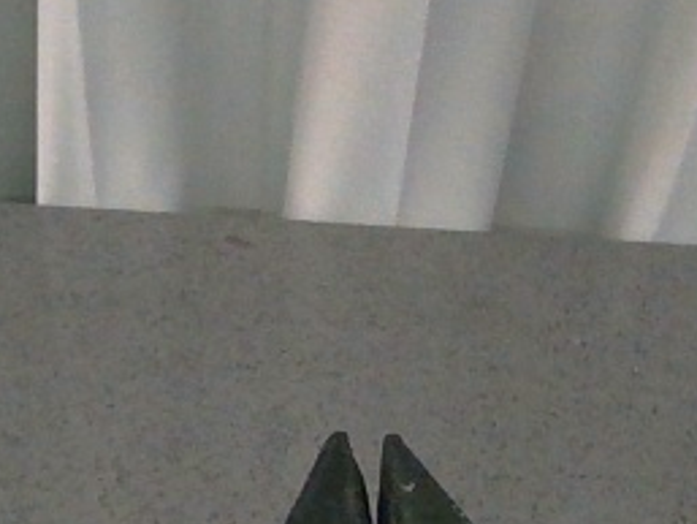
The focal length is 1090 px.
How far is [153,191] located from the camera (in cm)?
63.2

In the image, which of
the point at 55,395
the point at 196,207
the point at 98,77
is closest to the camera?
the point at 55,395

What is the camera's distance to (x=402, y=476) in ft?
0.30

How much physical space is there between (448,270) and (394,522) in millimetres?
527

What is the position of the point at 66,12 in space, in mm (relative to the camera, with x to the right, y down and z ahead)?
(-146, -129, 547)

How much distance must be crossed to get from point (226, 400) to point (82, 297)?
111 millimetres

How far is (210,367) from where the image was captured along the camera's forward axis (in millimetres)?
518

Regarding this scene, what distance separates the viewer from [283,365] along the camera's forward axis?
525mm

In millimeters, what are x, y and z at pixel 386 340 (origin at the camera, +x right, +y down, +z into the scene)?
(18, 39, 550)

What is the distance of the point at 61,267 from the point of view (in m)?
0.58

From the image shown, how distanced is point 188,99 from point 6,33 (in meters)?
0.11

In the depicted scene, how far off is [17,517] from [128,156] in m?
0.25

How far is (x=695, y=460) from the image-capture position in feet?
1.62

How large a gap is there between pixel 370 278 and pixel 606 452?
0.535ft

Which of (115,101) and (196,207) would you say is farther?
(196,207)

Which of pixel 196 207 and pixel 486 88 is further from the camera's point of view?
pixel 196 207

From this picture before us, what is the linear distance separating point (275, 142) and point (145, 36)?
0.11 metres

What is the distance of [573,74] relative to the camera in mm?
612

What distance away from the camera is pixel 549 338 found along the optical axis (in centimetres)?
56.2

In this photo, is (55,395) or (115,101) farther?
(115,101)

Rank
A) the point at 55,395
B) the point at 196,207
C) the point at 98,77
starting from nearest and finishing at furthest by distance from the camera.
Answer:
the point at 55,395, the point at 98,77, the point at 196,207

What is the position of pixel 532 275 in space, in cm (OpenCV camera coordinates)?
(10.1, 0.7, 61.1)

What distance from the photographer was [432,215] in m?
0.65
